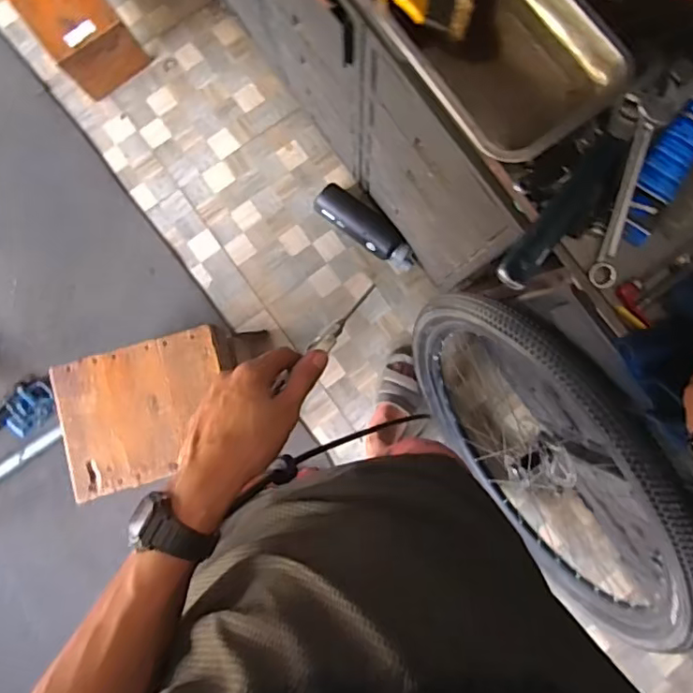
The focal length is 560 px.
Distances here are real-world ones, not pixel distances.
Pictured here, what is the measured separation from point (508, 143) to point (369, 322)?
886 mm

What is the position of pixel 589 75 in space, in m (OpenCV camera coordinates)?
(0.266, -0.297, 0.571)

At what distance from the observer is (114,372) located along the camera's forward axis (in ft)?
3.549

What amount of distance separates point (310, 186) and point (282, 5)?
549 millimetres

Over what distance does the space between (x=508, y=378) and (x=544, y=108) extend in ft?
3.022

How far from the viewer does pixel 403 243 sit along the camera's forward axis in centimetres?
142.5

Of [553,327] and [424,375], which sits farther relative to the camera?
[424,375]

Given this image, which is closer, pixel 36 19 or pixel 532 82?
pixel 532 82

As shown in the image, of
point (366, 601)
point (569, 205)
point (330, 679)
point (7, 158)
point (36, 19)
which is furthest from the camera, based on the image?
point (7, 158)

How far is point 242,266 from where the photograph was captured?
1.513 m

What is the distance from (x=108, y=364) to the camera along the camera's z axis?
1.082 m

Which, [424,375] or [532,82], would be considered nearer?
[532,82]

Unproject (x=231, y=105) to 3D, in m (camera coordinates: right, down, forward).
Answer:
(-0.320, -0.678, 1.510)

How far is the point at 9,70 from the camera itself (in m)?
1.515

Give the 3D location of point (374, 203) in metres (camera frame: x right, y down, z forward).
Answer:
(0.074, -0.383, 1.444)

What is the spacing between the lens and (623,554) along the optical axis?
1.348m

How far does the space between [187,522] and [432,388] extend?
101.6 cm

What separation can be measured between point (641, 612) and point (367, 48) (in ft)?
3.417

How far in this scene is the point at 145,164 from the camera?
1.511 m

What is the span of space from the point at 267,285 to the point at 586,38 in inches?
42.13

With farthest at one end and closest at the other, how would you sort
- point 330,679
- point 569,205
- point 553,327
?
point 553,327
point 569,205
point 330,679

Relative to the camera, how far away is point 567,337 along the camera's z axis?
2.725ft

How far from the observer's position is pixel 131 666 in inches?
15.10
